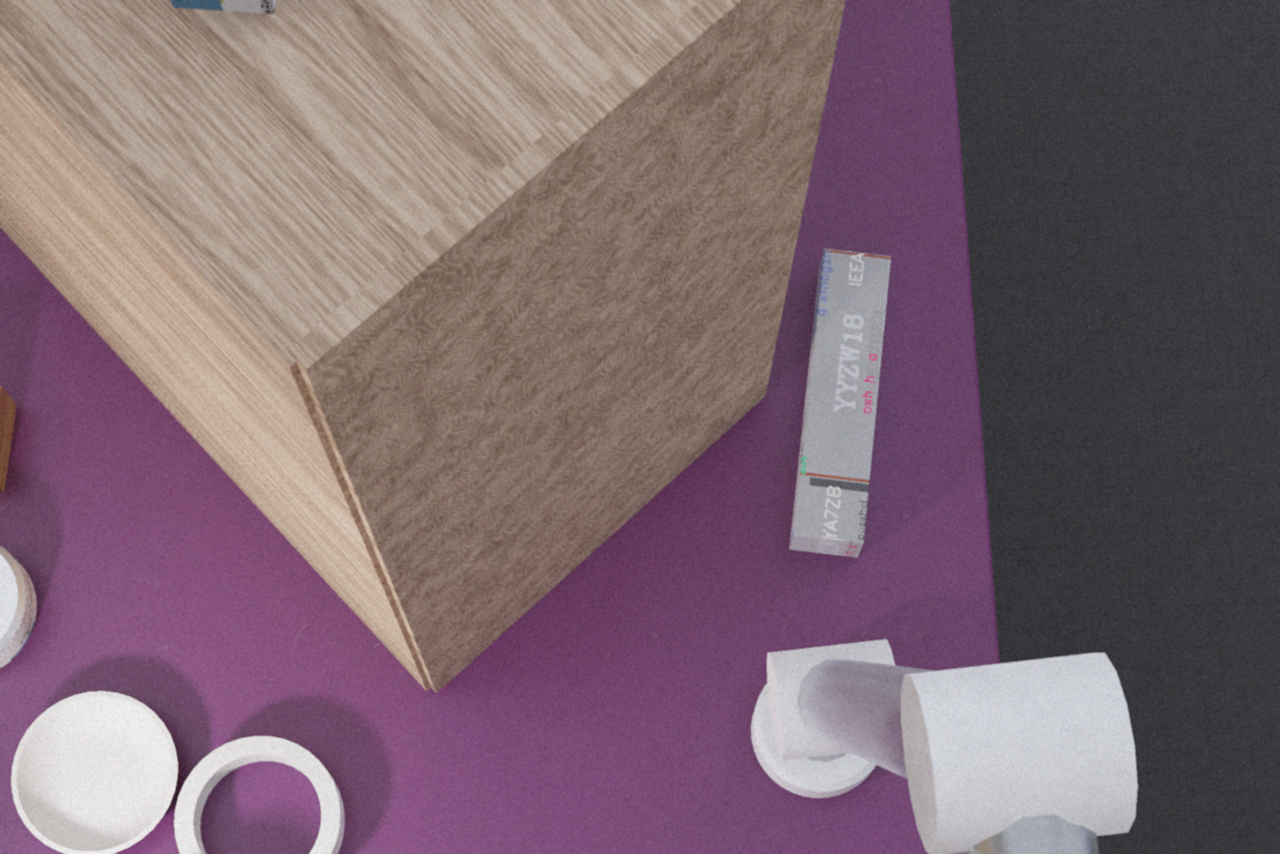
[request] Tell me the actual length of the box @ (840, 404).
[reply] around 19 cm
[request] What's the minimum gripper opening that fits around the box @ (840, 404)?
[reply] around 4 cm
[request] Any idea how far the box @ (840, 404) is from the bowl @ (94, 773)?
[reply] around 51 cm
